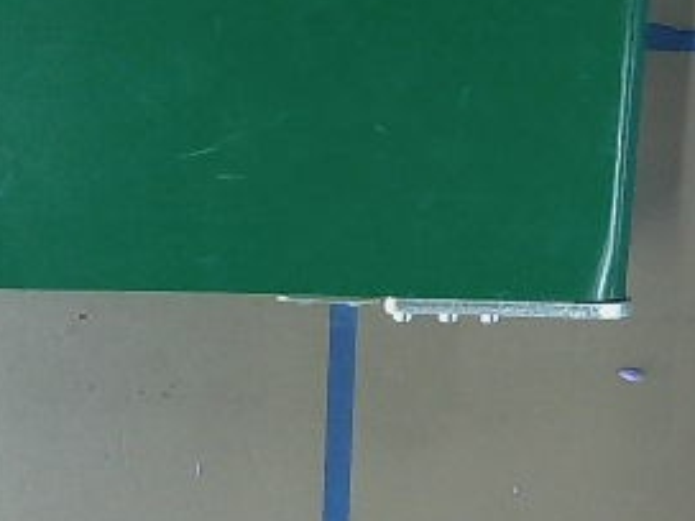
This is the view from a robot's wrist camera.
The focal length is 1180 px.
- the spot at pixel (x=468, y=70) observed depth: 357 mm
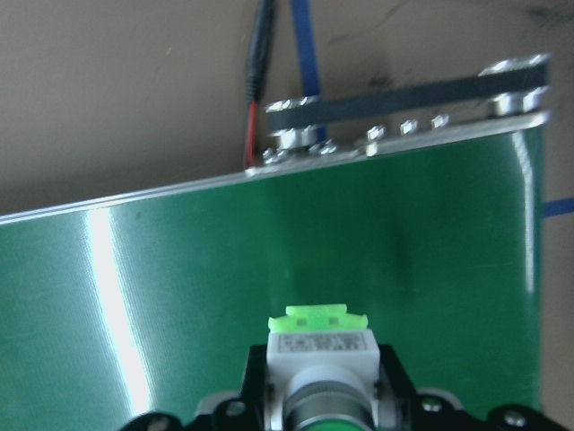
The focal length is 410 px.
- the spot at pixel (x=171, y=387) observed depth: 192 mm
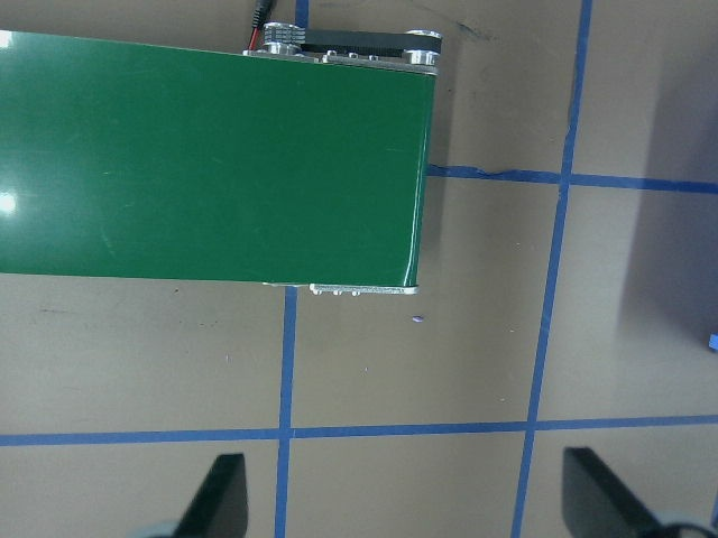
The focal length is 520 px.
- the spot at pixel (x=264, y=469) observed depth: 466 mm
